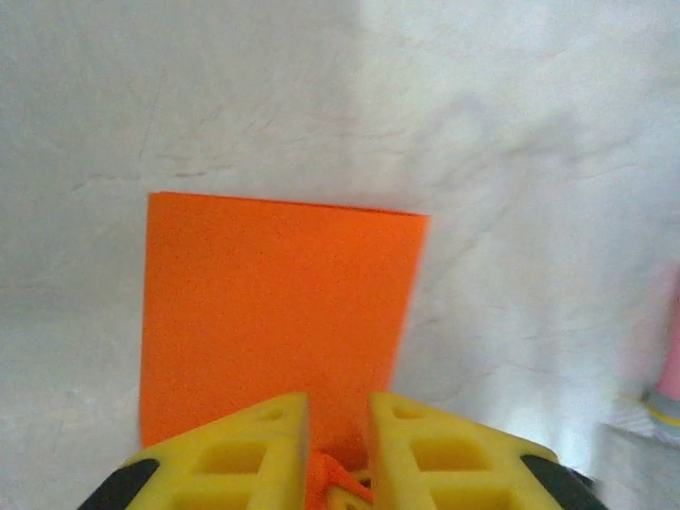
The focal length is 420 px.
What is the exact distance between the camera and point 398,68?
0.143m

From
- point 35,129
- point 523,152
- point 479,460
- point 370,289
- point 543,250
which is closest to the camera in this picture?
point 479,460

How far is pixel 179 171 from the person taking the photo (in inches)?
4.33

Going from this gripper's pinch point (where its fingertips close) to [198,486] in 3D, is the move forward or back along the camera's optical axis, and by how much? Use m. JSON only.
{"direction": "back", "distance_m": 0.035}

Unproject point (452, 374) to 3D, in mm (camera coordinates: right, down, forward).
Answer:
(60, 60, 212)

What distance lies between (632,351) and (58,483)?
44.5 cm

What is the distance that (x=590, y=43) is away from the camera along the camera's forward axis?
0.681ft

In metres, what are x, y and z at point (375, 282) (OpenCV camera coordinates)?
(0.016, 0.010, 0.162)

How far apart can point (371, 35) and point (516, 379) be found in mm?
218

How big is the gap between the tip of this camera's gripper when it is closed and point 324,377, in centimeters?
6.8

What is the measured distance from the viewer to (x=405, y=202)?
16.1cm

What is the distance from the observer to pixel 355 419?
176 mm

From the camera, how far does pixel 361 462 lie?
0.611 ft

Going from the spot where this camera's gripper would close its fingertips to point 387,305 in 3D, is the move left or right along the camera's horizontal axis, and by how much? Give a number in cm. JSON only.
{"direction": "right", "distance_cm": 2.1}

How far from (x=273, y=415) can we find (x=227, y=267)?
0.057m

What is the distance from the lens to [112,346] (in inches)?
4.40

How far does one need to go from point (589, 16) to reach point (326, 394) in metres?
0.216

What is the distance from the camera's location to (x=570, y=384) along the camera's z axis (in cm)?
31.2

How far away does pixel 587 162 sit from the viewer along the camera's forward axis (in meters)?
0.237

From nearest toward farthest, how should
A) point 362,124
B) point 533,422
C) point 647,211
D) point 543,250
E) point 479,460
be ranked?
point 479,460
point 362,124
point 543,250
point 533,422
point 647,211

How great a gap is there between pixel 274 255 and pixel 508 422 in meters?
0.215

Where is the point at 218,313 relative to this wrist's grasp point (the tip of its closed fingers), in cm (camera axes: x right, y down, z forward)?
(-3.6, -1.8, 3.4)

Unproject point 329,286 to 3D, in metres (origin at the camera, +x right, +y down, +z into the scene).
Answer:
(-0.001, 0.011, 0.149)

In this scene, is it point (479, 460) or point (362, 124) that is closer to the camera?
point (479, 460)

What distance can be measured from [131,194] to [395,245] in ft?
0.316

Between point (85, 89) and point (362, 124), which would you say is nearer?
point (85, 89)

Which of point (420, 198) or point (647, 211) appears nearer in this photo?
point (420, 198)
